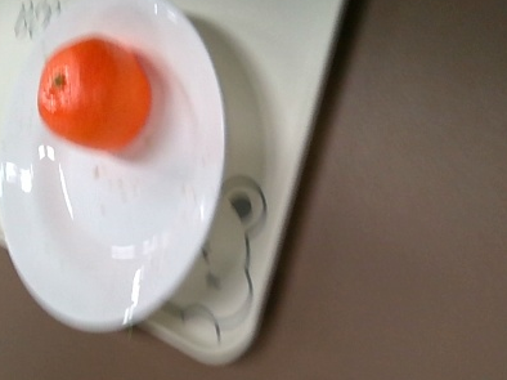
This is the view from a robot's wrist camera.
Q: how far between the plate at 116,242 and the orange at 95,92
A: Roughly 105 mm.
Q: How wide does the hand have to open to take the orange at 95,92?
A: Roughly 71 mm.
